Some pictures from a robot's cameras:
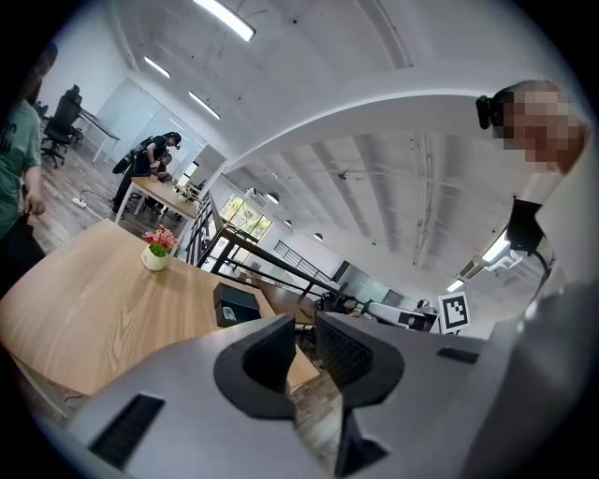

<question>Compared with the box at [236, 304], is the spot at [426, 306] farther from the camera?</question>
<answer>No</answer>
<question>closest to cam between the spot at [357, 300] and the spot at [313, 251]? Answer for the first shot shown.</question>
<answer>spot at [357, 300]</answer>
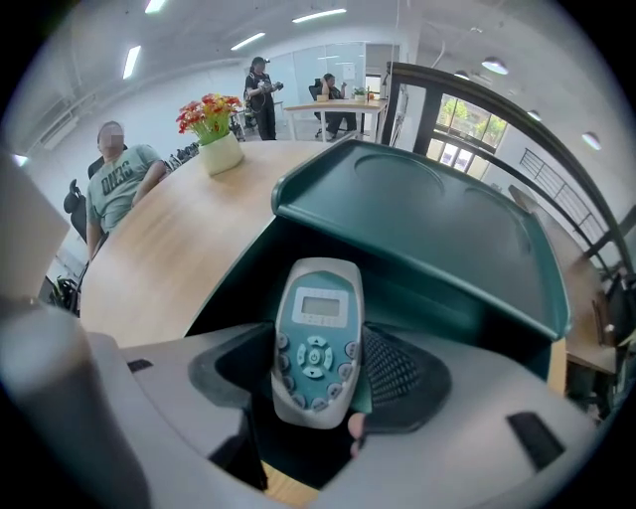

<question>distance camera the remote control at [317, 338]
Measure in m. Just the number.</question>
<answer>0.08</answer>
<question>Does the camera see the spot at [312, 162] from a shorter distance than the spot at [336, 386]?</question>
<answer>No</answer>
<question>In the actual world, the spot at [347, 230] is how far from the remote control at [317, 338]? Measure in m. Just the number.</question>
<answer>0.07</answer>
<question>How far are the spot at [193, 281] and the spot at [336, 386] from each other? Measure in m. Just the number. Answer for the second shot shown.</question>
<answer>0.19</answer>
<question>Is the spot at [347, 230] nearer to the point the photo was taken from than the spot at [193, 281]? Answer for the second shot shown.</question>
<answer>Yes</answer>
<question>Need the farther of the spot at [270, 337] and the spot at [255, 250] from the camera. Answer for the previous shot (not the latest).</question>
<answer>spot at [255, 250]</answer>
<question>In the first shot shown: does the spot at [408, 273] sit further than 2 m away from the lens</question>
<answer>Yes</answer>
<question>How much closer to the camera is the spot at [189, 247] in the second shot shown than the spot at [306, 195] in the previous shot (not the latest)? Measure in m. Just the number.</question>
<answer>5.50</answer>
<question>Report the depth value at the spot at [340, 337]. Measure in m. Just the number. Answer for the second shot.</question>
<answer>0.08</answer>
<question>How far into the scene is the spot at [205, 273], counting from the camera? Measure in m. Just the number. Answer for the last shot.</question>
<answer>0.16</answer>
